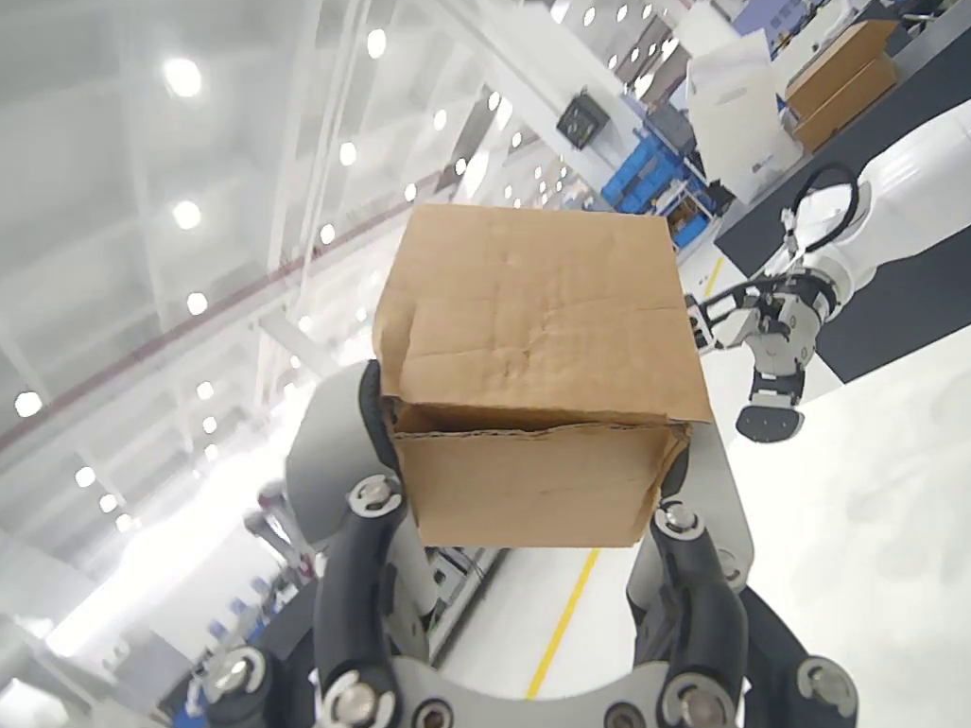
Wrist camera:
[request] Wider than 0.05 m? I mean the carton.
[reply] yes
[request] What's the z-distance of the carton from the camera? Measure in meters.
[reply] 0.102
